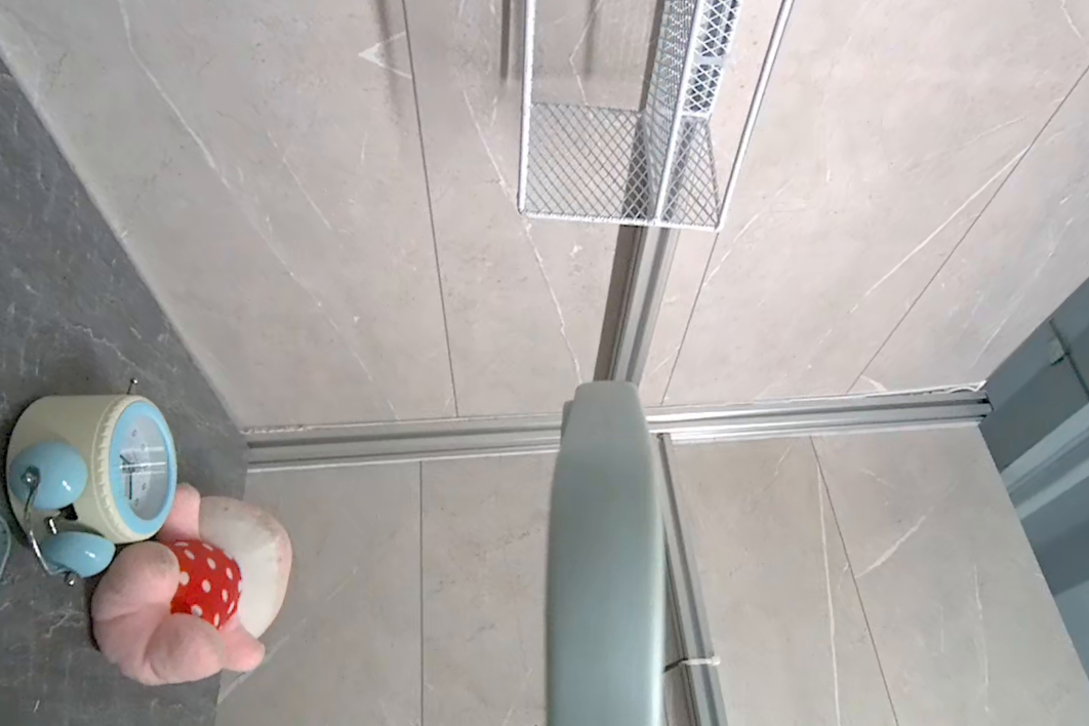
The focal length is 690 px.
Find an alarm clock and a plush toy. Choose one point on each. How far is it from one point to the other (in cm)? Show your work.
Alarm clock: pixel (88, 458), depth: about 37.5 cm
Plush toy: pixel (191, 592), depth: about 46.3 cm
Gap in the image plane: about 8.7 cm
Depth gap = 46.3 - 37.5 = 8.8 cm
Straight-line distance = sqrt(gap in the image plane^2 + depth gap^2) = sqrt(8.7^2 + 8.8^2) = 12.4 cm
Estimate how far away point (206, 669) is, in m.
0.445
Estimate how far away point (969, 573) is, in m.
0.848
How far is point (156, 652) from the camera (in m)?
0.436
